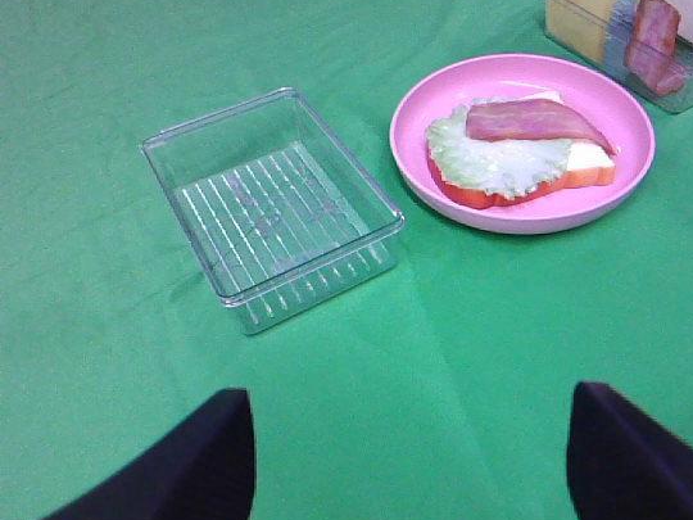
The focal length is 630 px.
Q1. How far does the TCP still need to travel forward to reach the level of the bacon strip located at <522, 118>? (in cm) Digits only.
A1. 42.6

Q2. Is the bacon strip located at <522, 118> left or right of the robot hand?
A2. right

